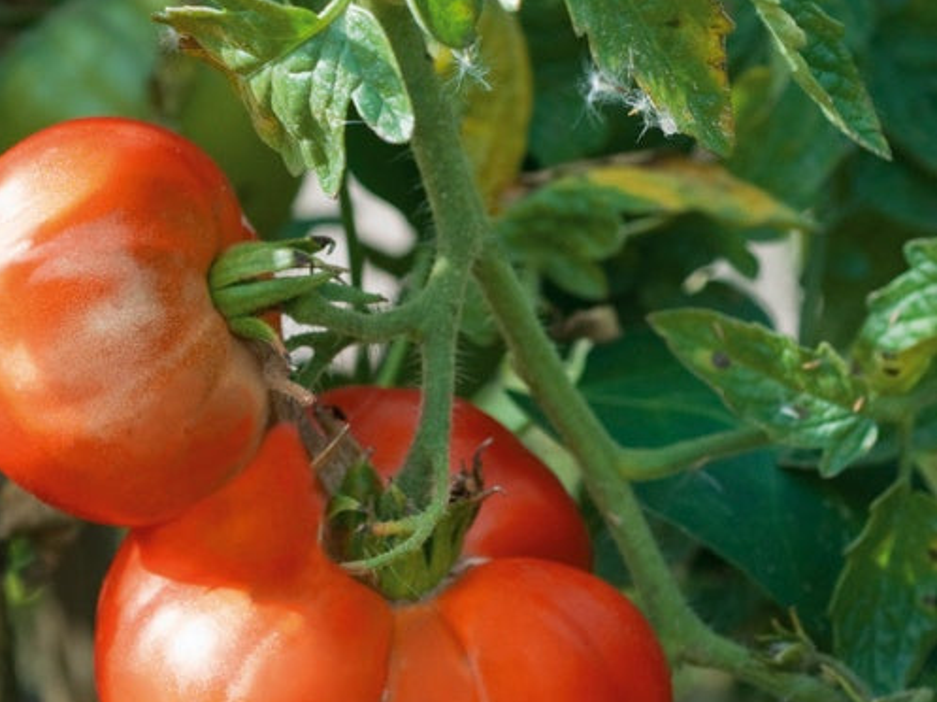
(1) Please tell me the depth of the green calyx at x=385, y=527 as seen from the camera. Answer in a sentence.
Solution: Relative to the camera, the green calyx at x=385, y=527 sits at a depth of 46.1 centimetres.
